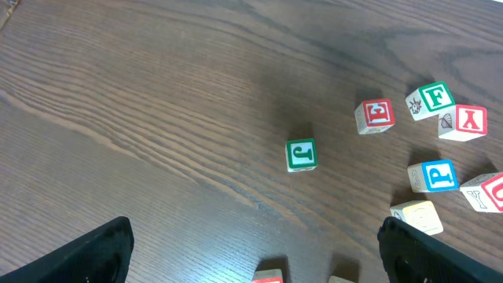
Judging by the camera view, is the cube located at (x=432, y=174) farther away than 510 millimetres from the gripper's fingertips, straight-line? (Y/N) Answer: N
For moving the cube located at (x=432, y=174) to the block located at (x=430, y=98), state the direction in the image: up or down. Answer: up
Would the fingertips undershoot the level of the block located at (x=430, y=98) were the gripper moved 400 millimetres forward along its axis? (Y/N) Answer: N
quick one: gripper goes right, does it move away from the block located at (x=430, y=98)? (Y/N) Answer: N
